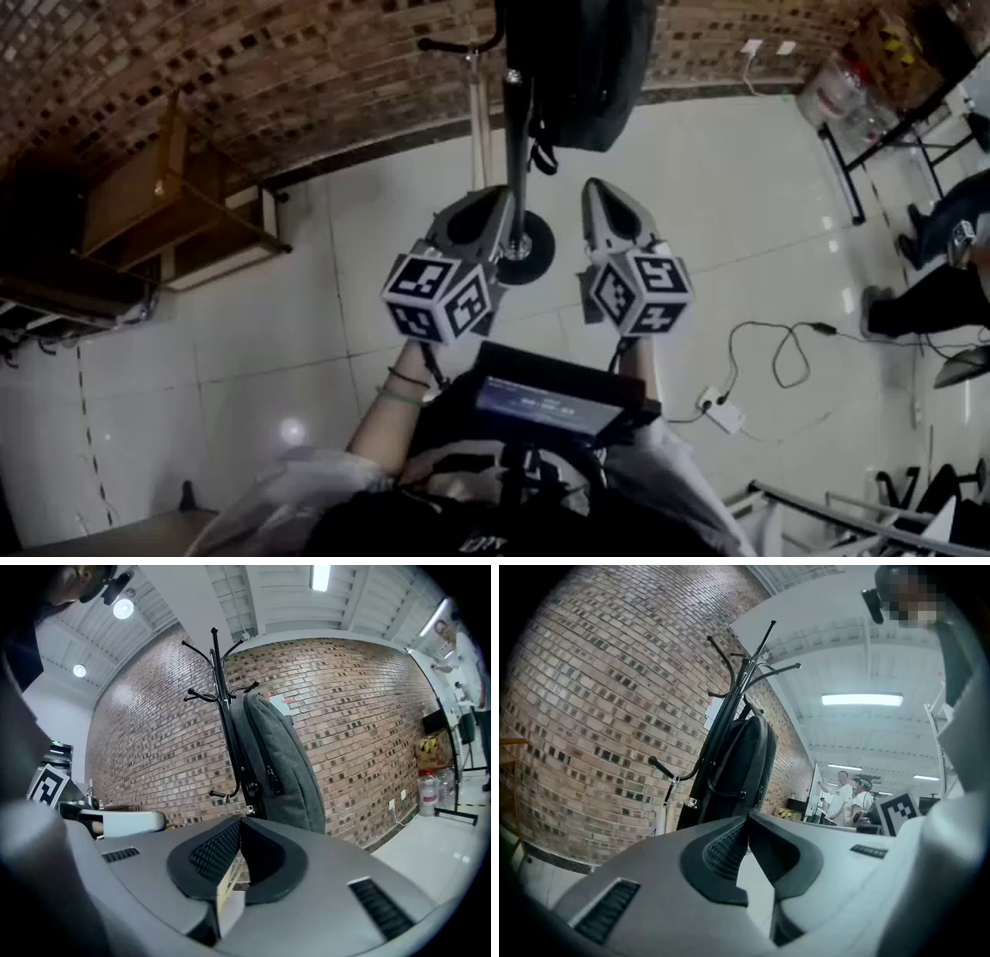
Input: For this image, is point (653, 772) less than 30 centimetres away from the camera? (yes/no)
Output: No
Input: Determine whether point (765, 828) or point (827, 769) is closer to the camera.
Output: The nearer one is point (765, 828).
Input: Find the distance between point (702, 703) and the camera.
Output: It's roughly 80.4 centimetres from the lens.
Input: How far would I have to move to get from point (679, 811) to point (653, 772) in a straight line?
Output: Looks like 35.1 centimetres.
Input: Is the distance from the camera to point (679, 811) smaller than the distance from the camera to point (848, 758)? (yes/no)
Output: Yes
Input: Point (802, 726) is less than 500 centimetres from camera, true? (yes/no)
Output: Yes
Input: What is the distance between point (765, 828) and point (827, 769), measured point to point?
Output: It comes to 435.3 centimetres.
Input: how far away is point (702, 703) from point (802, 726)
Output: Close to 260.7 centimetres.
